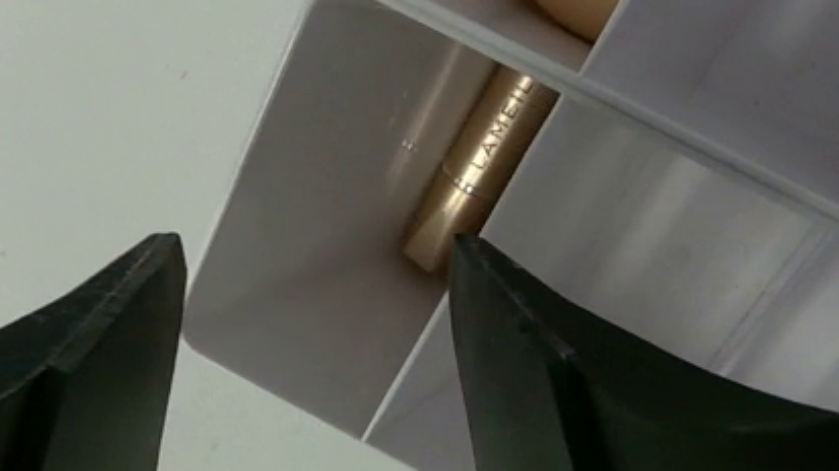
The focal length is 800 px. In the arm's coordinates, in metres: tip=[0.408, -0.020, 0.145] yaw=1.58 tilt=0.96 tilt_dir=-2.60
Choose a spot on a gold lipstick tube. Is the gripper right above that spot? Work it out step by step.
Gold lipstick tube: pixel (508, 114)
Where the gripper would land: (507, 198)
Offset right in the image ≈ 0.001 m
Offset up in the image ≈ 0.024 m
Image right, in the arm's axes = (cos(yaw), sin(yaw)) = (cos(1.58), sin(1.58)) = (-0.009, 1.000)
Image up, in the arm's axes = (-sin(yaw), cos(yaw)) = (-1.000, -0.009)
Move = offset right × image right + offset up × image up = 0.001 × (-0.009, 1.000) + 0.024 × (-1.000, -0.009) = (-0.024, 0.001) m
New position = tip + move = (0.408, -0.020) + (-0.024, 0.001) = (0.384, -0.019) m
Distance to move = √((-0.024)² + 0.001²) = 0.024 m
Lined up (within 0.02 m)? 0.024 ≥ 0.02, so no
